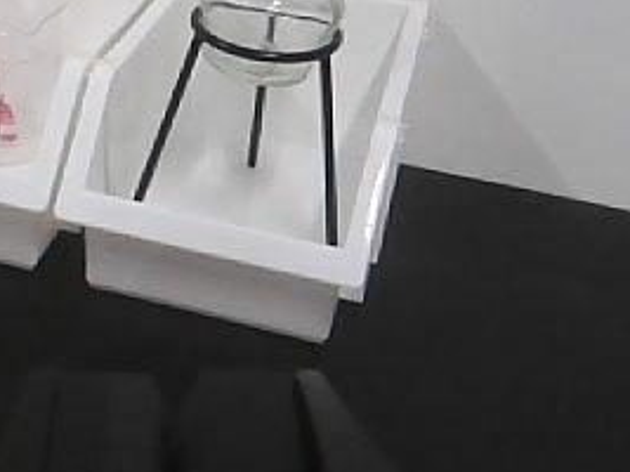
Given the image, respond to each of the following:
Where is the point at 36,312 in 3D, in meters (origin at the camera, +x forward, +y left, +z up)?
(0.585, 0.141, -0.039)

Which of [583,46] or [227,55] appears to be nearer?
[227,55]

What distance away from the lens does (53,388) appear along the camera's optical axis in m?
0.109

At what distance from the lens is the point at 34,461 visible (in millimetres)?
96

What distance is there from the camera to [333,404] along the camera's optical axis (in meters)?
0.112

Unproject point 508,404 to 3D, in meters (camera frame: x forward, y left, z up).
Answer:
(0.587, -0.092, -0.081)

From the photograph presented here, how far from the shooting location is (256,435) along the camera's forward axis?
0.104 metres

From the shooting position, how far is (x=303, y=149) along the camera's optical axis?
0.746 meters

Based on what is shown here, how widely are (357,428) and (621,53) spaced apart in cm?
65.7

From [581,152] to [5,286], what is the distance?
0.377m

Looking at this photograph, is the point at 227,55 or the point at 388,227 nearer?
the point at 227,55

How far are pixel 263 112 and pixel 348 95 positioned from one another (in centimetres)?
5.3

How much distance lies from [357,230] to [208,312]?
97 mm

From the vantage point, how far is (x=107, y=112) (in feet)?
1.900

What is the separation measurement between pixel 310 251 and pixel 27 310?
15.0cm

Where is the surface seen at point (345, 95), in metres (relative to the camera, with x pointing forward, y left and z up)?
(0.696, -0.019, 0.084)

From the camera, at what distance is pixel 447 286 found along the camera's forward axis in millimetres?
664

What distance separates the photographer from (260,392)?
0.110m

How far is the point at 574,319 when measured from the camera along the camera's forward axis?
65.7 centimetres

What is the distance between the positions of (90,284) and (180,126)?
12.0 cm
